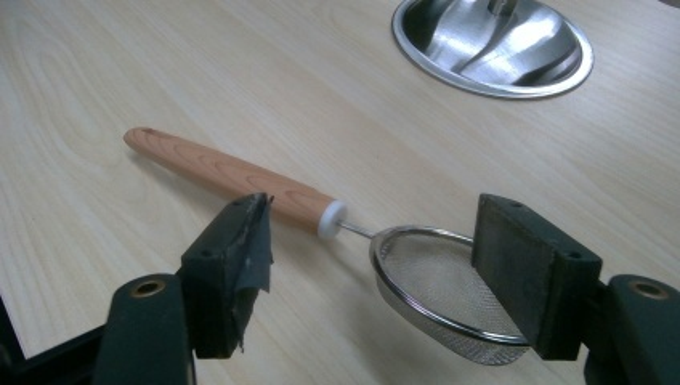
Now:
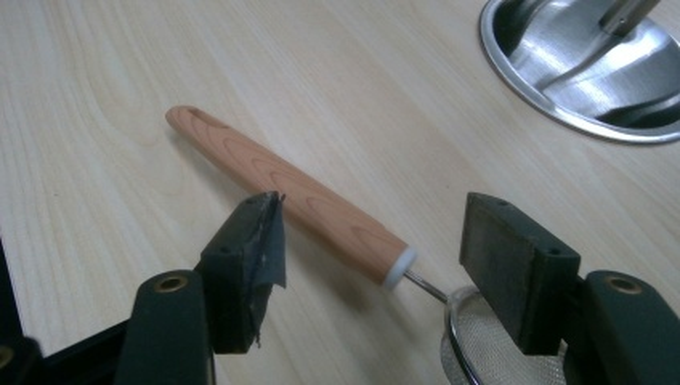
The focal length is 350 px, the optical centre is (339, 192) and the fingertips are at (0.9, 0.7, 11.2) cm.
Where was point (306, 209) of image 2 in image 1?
[247, 185]
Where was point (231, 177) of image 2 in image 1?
[187, 178]
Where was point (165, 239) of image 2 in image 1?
[136, 238]
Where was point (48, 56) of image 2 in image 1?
[15, 110]
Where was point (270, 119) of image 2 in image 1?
[216, 129]
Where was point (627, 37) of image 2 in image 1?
[515, 16]
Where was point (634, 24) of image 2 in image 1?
[514, 4]
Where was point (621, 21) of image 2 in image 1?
[502, 3]
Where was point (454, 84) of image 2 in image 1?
[376, 76]
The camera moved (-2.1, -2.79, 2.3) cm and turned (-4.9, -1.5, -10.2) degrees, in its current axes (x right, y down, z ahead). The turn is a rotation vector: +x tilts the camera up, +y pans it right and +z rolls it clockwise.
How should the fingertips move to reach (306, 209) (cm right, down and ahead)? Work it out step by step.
Same point in image 1: (247, 185)
Lens distortion: small
With the camera's turn undone = (247, 185) rotated by (4.9, 1.5, 10.2) degrees = (261, 140)
Disparity in y = 140 - 209 = -69 px
Pixels from centre = 140 - 192 = -52 px
Depth = (focal length * move down - pixels from centre * move ahead) / disparity = (350 * (-2.79) - (-52) * 2.3) / (-69) = (-976.5 - (-119.6)) / (-69) = -856.9 / (-69) = 12.4 cm
Right of the camera = (x - centre x) * depth / focal length = (306 - 339) * 12.4 / 350 = -1.2 cm
Down from the camera = (y - centre y) * depth / focal length = (209 - 192) * 12.4 / 350 = 0.6 cm
From the fingertips = (right, down, depth) - fingertips = (-1.2, 0.6, 12.4) - (0.9, 0.7, 11.2) = (-2.1, -0.1, 1.2) cm
Between the fingers? maybe
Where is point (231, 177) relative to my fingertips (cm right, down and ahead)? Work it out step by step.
Same point in image 1: (187, 178)
Lens distortion: small
With the camera's turn undone = (187, 178) rotated by (4.9, 1.5, 10.2) degrees = (204, 122)
Disparity in y = 122 - 177 = -55 px
Pixels from centre = 122 - 192 = -70 px
Depth = (focal length * move down - pixels from centre * move ahead) / disparity = (350 * (-2.79) - (-70) * 2.3) / (-55) = (-976.5 - (-161)) / (-55) = -815.5 / (-55) = 14.8 cm
Right of the camera = (x - centre x) * depth / focal length = (231 - 339) * 14.8 / 350 = -4.6 cm
Down from the camera = (y - centre y) * depth / focal length = (177 - 192) * 14.8 / 350 = -0.6 cm
From the fingertips = (right, down, depth) - fingertips = (-4.6, -0.6, 14.8) - (0.9, 0.7, 11.2) = (-5.5, -1.3, 3.6) cm
Between the fingers? no
